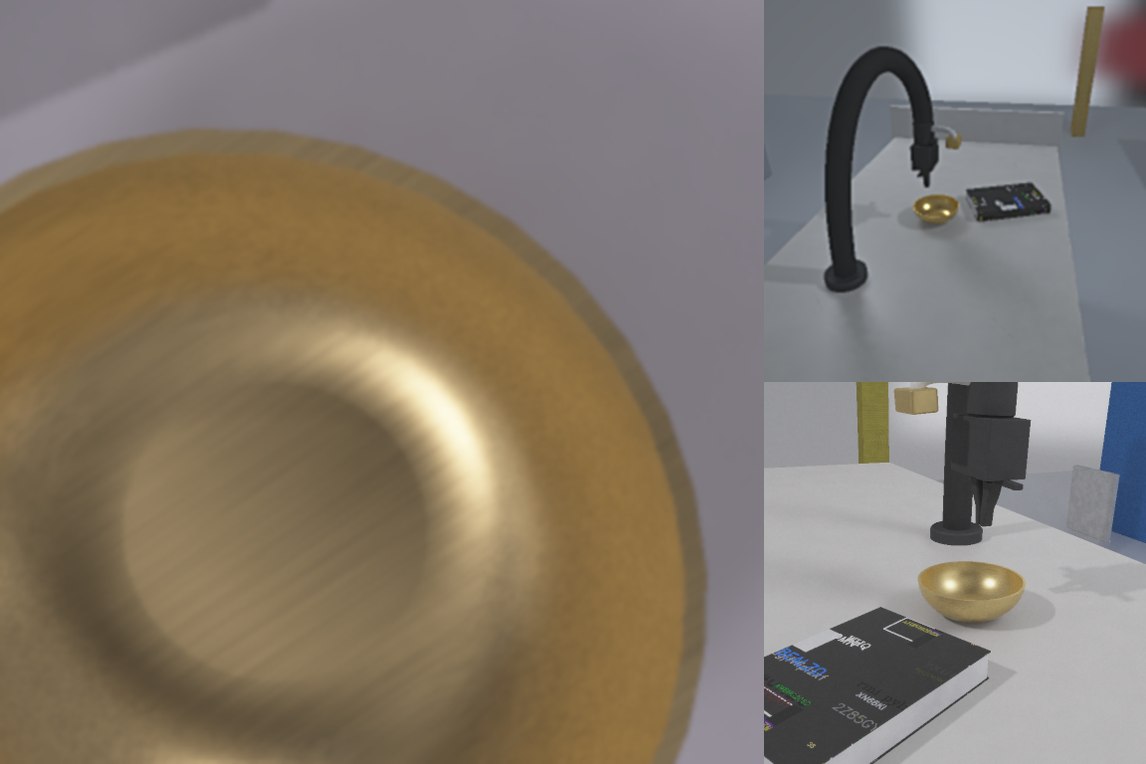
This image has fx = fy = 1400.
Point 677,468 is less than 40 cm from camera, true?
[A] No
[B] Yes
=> [B] Yes
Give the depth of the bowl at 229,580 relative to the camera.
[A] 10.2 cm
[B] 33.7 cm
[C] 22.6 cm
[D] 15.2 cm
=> [C] 22.6 cm
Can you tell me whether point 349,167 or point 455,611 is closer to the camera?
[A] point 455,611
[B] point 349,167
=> [B] point 349,167
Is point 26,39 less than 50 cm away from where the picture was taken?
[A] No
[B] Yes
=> [B] Yes
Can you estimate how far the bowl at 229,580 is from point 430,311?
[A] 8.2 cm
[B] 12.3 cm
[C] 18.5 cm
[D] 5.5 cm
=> [D] 5.5 cm
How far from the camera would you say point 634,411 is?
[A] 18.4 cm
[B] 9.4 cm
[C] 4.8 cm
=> [A] 18.4 cm
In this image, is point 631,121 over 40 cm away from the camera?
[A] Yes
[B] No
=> [B] No
